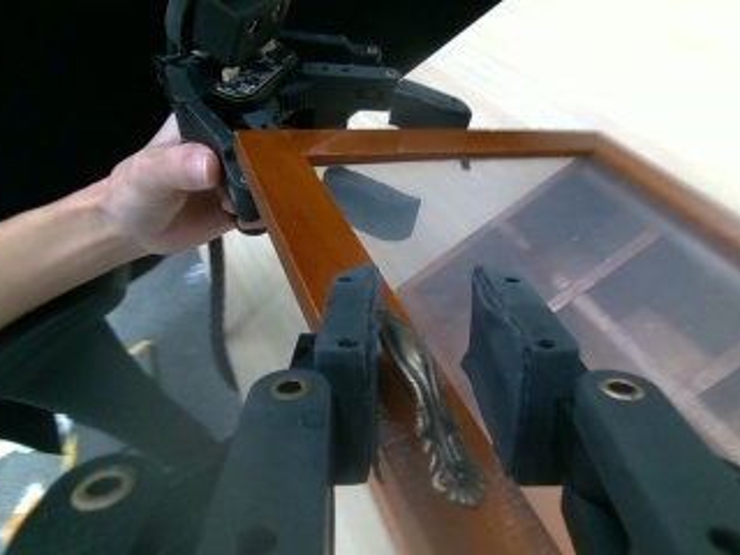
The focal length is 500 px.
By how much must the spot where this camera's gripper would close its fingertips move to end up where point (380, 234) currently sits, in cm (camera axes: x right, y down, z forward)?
(-0.7, -2.2, 6.9)

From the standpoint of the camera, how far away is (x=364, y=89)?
9.87 inches

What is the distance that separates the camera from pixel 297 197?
0.178 meters

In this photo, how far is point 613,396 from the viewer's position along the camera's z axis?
0.067 meters

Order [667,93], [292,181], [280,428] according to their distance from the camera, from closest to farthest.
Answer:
[280,428]
[292,181]
[667,93]

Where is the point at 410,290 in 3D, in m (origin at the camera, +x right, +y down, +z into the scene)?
(0.013, 0.004, 0.163)

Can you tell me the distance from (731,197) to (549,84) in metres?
0.174

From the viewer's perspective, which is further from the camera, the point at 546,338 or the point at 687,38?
the point at 687,38

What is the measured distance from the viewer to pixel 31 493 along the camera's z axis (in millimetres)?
1468

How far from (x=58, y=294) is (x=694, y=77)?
47.1 cm

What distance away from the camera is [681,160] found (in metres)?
0.305

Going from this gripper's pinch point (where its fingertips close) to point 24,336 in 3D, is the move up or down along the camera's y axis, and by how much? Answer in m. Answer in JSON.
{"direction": "down", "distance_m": 0.036}

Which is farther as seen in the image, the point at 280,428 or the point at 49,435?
the point at 49,435

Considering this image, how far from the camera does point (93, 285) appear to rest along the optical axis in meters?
0.372

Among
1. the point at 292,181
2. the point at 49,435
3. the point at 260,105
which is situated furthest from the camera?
the point at 49,435

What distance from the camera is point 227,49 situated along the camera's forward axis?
0.216 m

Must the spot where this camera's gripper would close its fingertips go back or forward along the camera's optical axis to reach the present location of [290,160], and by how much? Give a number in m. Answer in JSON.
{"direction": "forward", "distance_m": 0.084}

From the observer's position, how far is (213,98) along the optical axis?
0.224 m

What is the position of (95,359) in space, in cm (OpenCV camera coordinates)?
(-23.3, 7.0, 43.2)

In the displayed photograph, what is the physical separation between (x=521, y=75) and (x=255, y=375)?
32.7 centimetres

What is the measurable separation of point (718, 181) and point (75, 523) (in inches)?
13.39

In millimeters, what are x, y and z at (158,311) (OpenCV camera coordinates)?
(-730, 116, 1751)

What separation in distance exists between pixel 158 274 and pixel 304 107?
1798 millimetres

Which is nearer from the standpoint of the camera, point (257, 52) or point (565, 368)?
point (565, 368)

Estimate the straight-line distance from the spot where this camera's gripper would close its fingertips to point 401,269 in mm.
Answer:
59

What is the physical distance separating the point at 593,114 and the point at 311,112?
0.720ft

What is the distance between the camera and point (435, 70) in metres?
0.487
